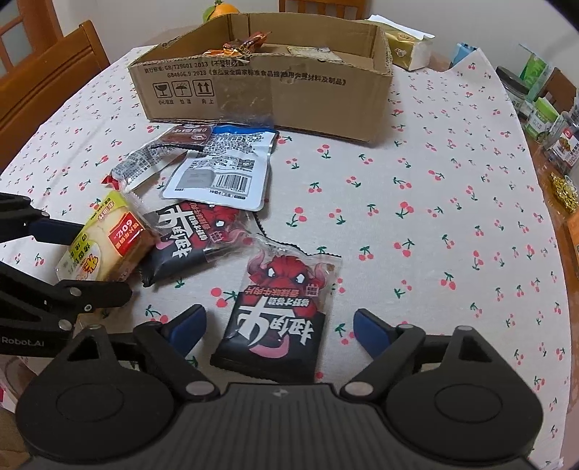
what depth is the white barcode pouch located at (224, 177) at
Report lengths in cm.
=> 19.3 cm, roughly.
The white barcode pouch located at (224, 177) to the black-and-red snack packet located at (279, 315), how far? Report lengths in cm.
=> approx 11.0 cm
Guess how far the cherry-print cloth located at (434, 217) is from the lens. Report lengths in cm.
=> 19.5 cm.
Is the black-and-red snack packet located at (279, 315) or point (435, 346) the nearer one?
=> It's point (435, 346).
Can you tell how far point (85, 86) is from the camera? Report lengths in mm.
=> I'd estimate 358 mm.
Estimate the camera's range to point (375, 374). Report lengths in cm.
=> 6.2 cm.
